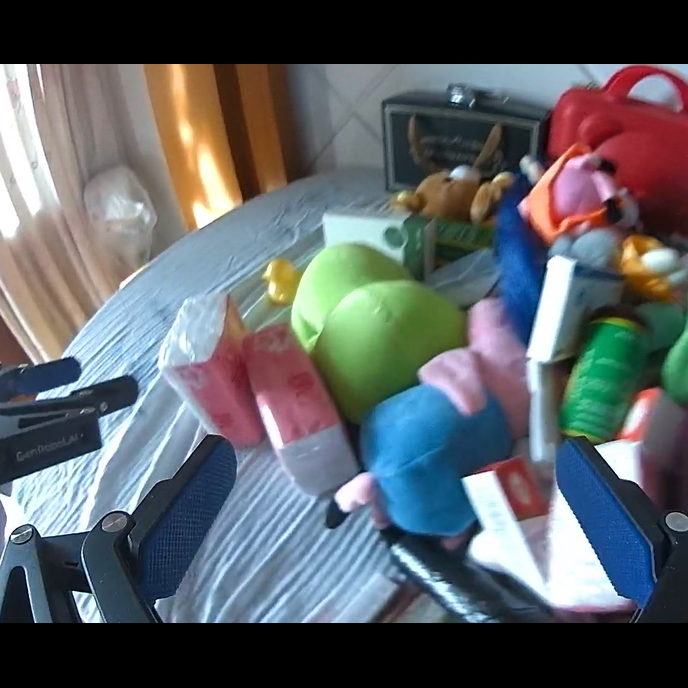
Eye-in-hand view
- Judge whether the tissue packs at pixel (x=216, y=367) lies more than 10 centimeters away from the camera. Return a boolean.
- true
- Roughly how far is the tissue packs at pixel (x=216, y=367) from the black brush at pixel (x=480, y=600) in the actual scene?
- I'd say 23.2 centimeters.
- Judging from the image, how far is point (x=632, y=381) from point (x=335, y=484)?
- Around 23.0 centimeters, point to point.
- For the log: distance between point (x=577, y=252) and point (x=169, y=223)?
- Best guess: 139.2 centimeters.
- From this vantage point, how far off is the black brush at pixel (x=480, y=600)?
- 17.7 centimeters, roughly.
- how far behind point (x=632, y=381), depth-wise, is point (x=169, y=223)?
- About 111.2 centimeters.
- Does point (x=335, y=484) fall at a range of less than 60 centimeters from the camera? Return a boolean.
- true
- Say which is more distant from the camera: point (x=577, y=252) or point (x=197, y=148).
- The more distant is point (x=197, y=148).
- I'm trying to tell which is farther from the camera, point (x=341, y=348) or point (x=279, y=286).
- That's point (x=279, y=286).
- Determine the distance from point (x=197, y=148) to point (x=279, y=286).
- It's about 60.9 centimeters.
